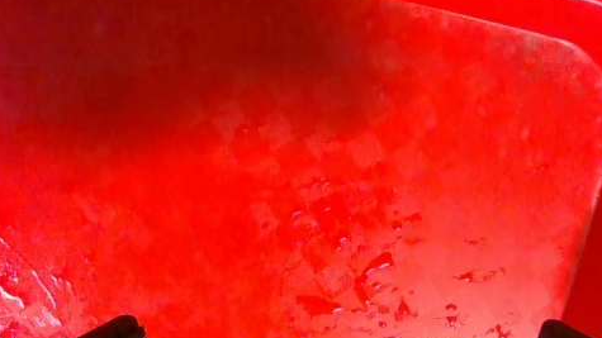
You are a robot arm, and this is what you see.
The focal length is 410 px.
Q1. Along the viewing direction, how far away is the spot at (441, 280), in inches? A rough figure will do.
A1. 6 inches

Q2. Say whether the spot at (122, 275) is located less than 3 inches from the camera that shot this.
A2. No

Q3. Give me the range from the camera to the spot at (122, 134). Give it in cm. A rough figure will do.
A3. 17 centimeters

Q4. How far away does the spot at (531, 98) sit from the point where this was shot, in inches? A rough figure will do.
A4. 6 inches

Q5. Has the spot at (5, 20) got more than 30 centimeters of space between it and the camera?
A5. No

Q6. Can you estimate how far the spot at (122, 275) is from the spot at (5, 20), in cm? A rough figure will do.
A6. 11 centimeters

